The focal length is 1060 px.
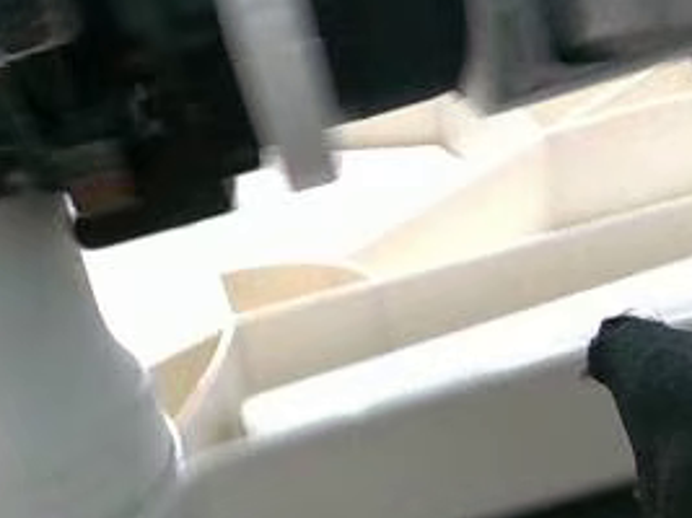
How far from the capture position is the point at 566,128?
347 millimetres

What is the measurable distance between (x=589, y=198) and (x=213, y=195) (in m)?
0.207

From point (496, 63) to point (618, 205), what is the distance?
0.628ft

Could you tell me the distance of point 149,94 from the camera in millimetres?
150

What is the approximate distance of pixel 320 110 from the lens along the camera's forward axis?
155mm

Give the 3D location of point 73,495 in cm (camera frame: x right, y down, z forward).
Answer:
(-5.5, 4.8, 20.7)

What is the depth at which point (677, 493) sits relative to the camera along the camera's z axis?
0.312ft

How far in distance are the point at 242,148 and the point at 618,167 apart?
21.4 centimetres

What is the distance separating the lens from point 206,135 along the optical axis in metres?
0.156

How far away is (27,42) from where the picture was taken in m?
0.136

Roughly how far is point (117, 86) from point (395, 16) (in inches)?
1.67

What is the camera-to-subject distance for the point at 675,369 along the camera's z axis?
0.096 meters

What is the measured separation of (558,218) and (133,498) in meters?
0.180

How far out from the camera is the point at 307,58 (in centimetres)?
15.1

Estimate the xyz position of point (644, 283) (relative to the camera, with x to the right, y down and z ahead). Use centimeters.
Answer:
(7.8, 0.7, 29.0)

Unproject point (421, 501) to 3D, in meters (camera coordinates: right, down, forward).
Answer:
(0.017, 0.056, 0.246)

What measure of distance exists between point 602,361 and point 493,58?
2.79 inches

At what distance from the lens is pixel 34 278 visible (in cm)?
18.3
